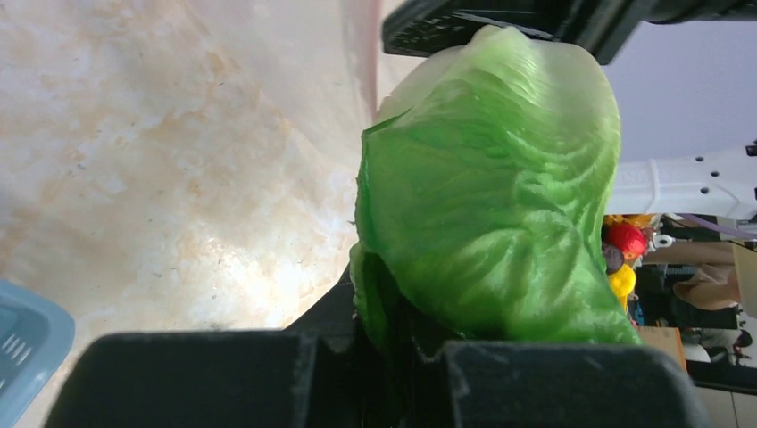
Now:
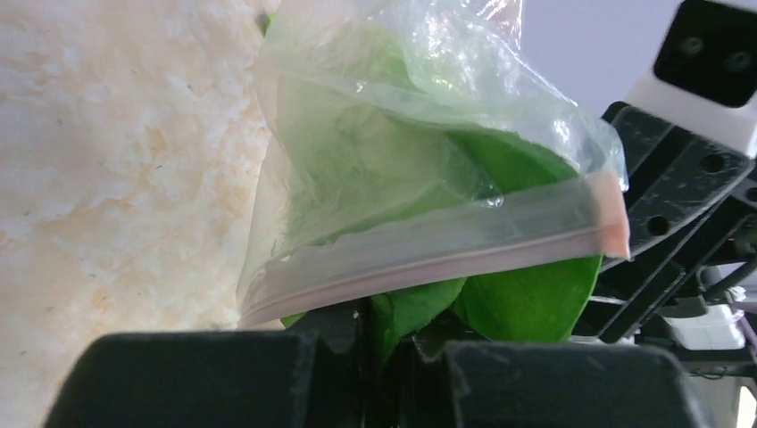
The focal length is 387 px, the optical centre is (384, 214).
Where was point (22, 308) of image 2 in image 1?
[143, 190]
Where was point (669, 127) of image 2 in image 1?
moved
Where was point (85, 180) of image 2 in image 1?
[166, 98]
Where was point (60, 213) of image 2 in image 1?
[154, 123]
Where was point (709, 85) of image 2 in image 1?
moved
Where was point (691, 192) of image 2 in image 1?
moved
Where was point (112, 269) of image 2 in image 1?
[198, 165]
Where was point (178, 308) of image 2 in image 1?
[255, 196]
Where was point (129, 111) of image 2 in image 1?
[190, 40]
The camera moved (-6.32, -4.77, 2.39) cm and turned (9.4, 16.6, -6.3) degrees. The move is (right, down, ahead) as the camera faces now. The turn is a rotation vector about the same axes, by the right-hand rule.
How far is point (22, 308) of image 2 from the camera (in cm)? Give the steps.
In image 1: (143, 190)
Lens distortion: small
With the camera's turn undone = (143, 190) rotated by (-9.4, -16.6, 6.3) degrees = (-50, 215)
Parallax in y = 215 - 308 = -93 px
Pixels from centre = 215 - 214 = 1 px
Depth = (focal length * move down - pixels from centre * move ahead) / parallax = (387 * (-4.77) - 1 * 2.39) / (-93) = (-1845.99 - 2.39) / (-93) = -1848.38 / (-93) = 19.9 cm
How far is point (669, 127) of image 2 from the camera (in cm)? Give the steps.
In image 1: it moved, so can't triangulate
Depth by eye ≈ 16.6 cm
